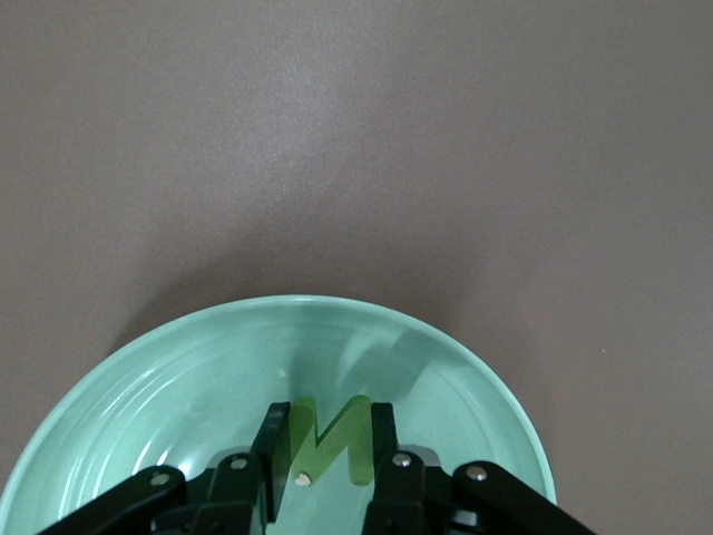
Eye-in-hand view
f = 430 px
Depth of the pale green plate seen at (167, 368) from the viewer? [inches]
The camera is 6.2 in from the pale green plate seen at (167, 368).
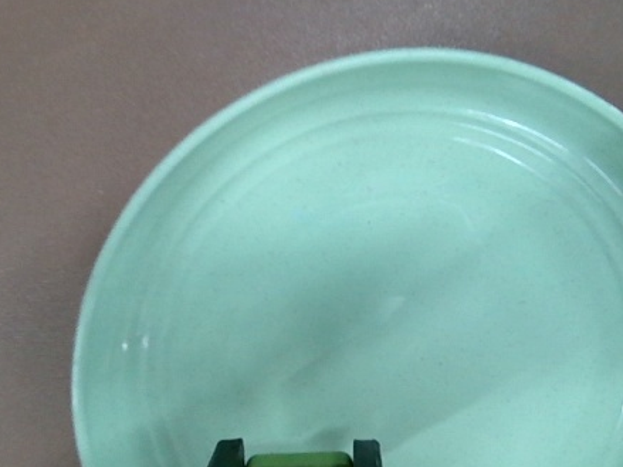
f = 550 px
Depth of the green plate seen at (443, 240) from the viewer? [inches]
The camera is 6.9 in from the green plate seen at (443, 240).
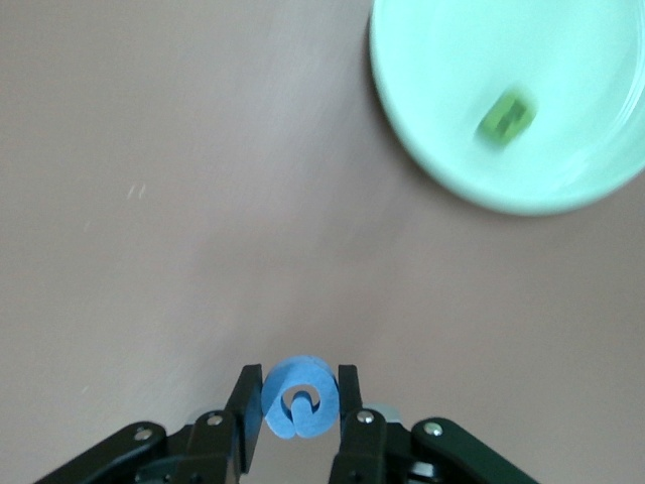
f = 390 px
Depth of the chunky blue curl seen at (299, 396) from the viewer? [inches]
The camera is 5.9 in from the chunky blue curl seen at (299, 396).
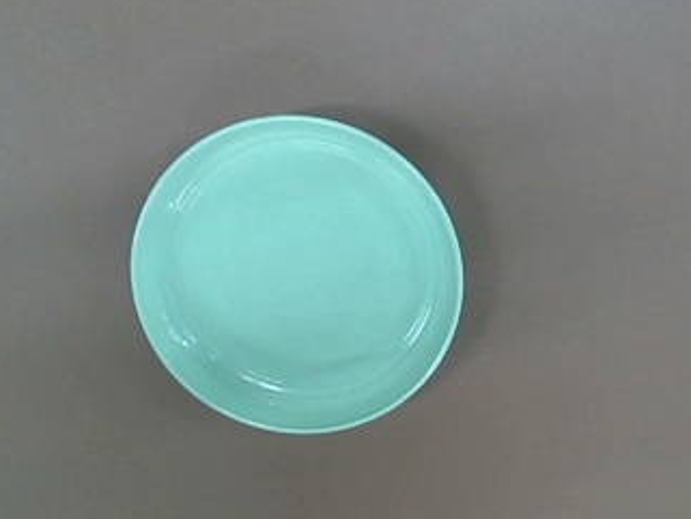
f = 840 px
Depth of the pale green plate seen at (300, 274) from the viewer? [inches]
The camera is 20.8 in from the pale green plate seen at (300, 274).
